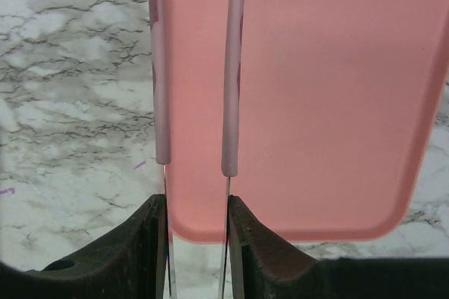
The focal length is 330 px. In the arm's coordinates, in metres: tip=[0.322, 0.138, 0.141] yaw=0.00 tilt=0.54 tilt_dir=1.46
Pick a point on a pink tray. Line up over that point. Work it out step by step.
Pink tray: pixel (350, 39)
Where the gripper would land: (193, 132)
Offset right in the picture ≈ 0.120 m
Offset up in the picture ≈ 0.070 m
Picture right, in the arm's axes = (cos(yaw), sin(yaw)) = (cos(0.00), sin(0.00)) = (1.000, 0.000)
Picture up, in the arm's axes = (-sin(yaw), cos(yaw)) = (0.000, 1.000)
Move = offset right × picture right + offset up × picture up = 0.120 × (1.000, 0.000) + 0.070 × (0.000, 1.000) = (0.120, 0.070) m
New position = tip + move = (0.322, 0.138) + (0.120, 0.070) = (0.442, 0.208) m
Length of the move = √(0.120² + 0.070²) = 0.139 m
Lined up already (within 0.02 m)? 0.139 ≥ 0.02, so no
